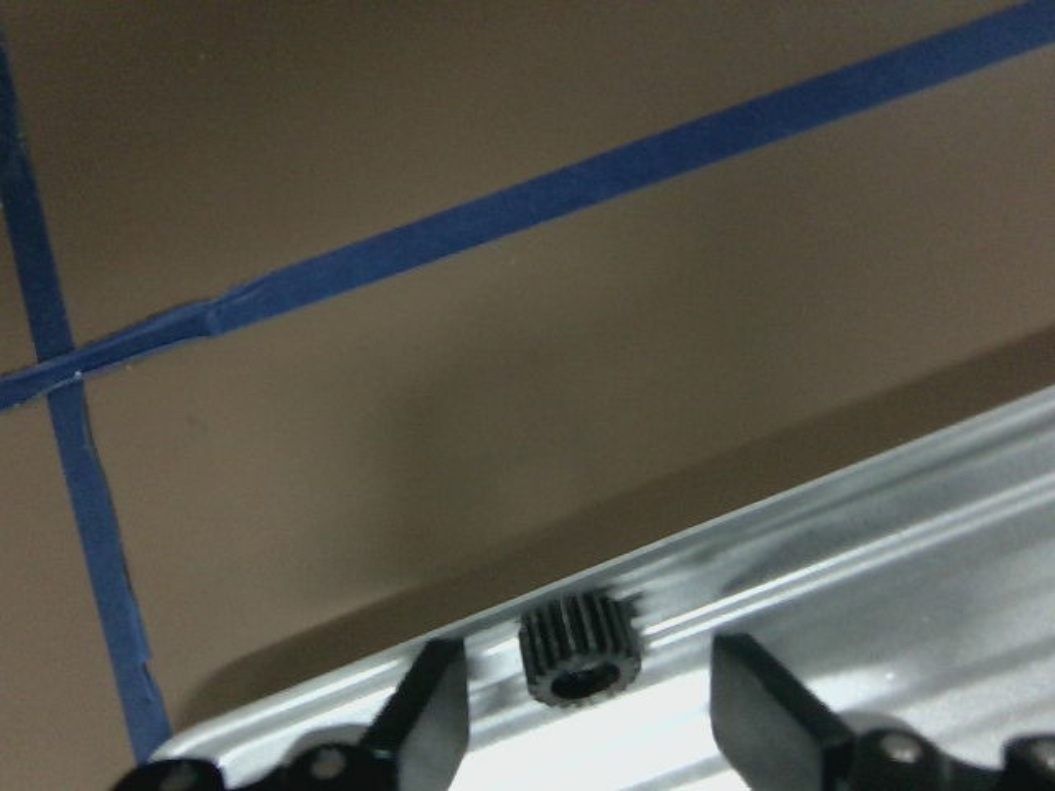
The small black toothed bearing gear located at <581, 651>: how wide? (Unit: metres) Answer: 0.022 m.
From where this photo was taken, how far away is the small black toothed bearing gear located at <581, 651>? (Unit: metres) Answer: 0.137 m.
